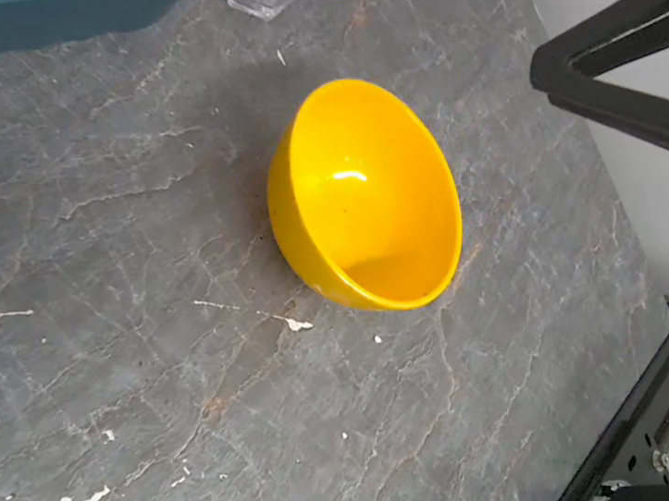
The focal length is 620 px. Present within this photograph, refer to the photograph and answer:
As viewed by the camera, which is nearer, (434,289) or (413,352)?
(434,289)

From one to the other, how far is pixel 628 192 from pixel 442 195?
393 millimetres

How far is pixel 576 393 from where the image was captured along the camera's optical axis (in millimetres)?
460

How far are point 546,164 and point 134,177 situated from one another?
36.4cm

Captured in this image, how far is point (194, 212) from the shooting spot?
0.305 meters

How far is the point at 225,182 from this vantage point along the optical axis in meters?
0.322

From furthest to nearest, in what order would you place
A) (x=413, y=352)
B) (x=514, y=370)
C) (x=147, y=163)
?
(x=514, y=370) > (x=413, y=352) > (x=147, y=163)

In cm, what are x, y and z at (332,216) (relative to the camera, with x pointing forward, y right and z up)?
(34.4, -0.1, 1.6)

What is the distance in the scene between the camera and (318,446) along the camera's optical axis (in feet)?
1.015

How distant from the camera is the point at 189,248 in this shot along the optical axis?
0.298 meters

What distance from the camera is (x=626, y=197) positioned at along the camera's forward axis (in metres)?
0.648

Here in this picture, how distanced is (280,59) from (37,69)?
0.140 meters

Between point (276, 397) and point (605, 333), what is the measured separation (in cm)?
32.7

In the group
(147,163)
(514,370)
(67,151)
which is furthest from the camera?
(514,370)

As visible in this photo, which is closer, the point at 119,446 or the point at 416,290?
the point at 119,446

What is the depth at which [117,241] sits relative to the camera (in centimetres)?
27.7

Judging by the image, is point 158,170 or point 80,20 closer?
point 80,20

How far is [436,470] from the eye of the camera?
352mm

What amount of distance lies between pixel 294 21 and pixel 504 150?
200 millimetres

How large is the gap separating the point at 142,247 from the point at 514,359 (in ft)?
0.872

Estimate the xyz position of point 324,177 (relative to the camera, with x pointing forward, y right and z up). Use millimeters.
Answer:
(341, -6, 37)

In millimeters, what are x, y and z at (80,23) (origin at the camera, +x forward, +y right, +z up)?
(252, -101, 84)

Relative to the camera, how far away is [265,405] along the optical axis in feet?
0.978
